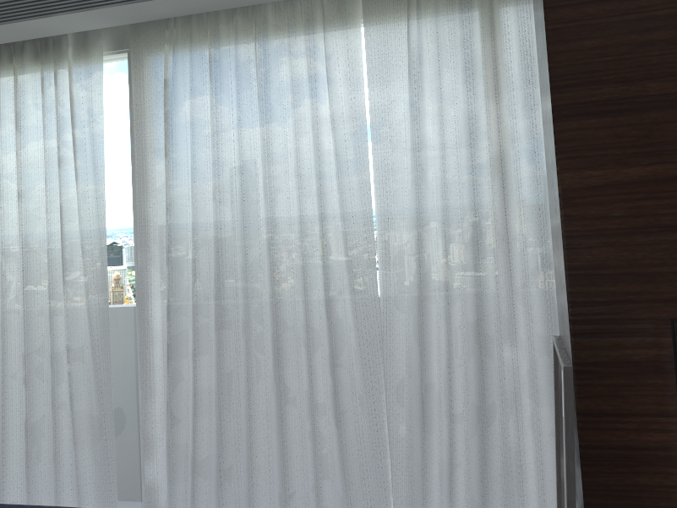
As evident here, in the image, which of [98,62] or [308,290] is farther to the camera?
[98,62]

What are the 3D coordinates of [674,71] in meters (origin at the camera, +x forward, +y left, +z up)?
(1.30, -0.58, 0.32)

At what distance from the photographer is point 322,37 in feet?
10.5

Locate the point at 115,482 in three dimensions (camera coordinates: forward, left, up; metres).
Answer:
(3.48, 1.03, -1.05)

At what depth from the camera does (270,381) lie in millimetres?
3283

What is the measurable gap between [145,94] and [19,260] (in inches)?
42.3

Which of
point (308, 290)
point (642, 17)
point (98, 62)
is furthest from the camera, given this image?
point (98, 62)

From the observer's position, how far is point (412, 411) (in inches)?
123

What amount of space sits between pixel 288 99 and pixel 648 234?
86.3 inches

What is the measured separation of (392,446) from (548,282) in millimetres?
916

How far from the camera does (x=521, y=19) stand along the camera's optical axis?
2.96 m

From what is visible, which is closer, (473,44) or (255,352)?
(473,44)

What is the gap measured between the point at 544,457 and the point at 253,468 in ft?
3.92

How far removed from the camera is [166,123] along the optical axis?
3.30 m

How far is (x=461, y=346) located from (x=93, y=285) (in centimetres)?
173

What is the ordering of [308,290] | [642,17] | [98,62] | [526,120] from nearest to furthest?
[642,17]
[526,120]
[308,290]
[98,62]

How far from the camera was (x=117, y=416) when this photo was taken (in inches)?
142

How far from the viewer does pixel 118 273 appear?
3.60m

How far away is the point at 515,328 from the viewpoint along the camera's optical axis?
9.82 ft

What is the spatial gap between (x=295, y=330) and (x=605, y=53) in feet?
7.06

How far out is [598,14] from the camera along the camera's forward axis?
4.35ft

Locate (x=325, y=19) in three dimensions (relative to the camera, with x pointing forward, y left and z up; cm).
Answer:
(315, 5, 101)

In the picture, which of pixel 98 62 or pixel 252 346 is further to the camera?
pixel 98 62
